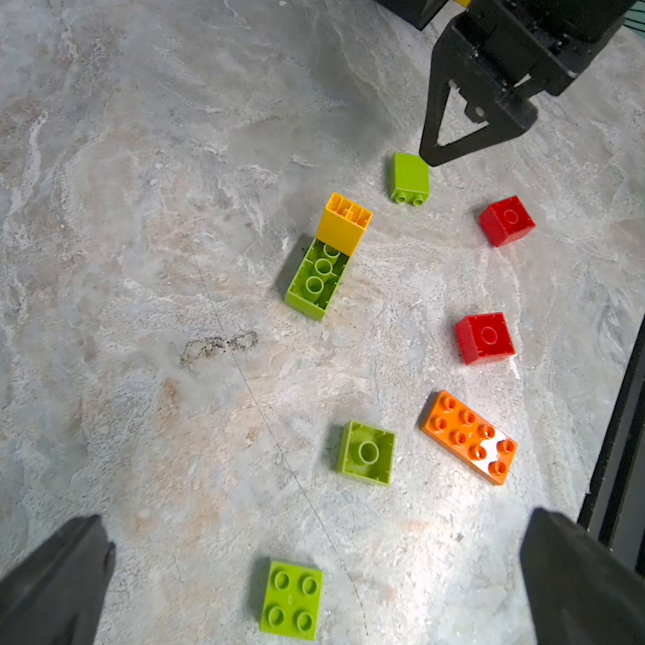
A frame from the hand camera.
Question: Reading the objects left to right like words in a sentence, does the studs-up green brick @ (293,587) come before or after the lime green brick @ (410,171)?
Answer: Before

Question: If you stuck a marker halfway between the studs-up green brick @ (293,587) and the lime green brick @ (410,171), which side of the marker would the studs-up green brick @ (293,587) be on, right or left?
Answer: Left

Question: If a ripple spread out evenly in all directions from the camera, which object would it pass second, the lime green brick @ (410,171) or the studs-up green brick @ (293,587)?
Answer: The lime green brick

